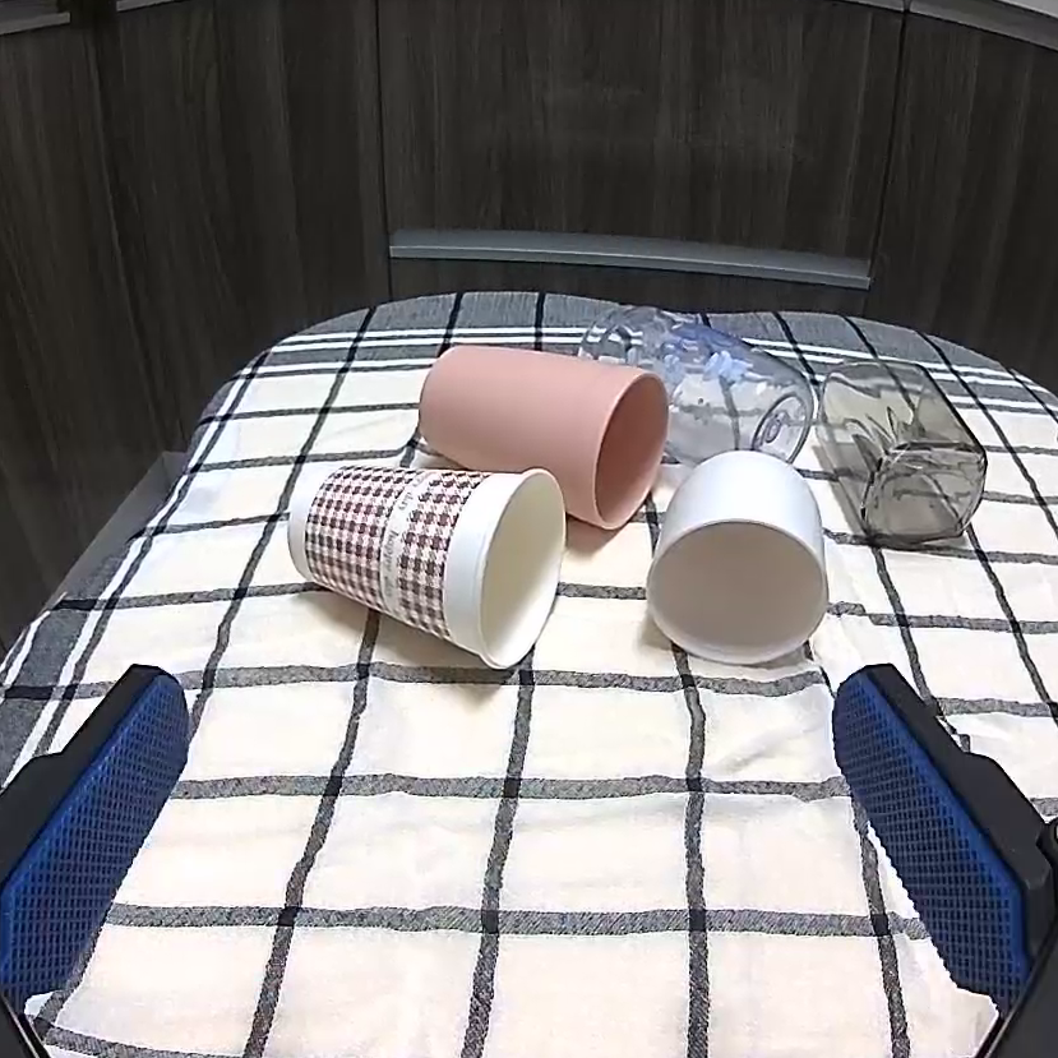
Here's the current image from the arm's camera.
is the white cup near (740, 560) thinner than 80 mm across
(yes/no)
yes
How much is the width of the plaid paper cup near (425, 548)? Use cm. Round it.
6 cm
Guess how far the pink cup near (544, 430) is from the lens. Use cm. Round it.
33 cm
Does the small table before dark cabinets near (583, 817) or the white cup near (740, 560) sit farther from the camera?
the white cup
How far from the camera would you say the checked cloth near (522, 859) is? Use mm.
215 mm
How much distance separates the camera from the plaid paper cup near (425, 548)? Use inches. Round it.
10 in
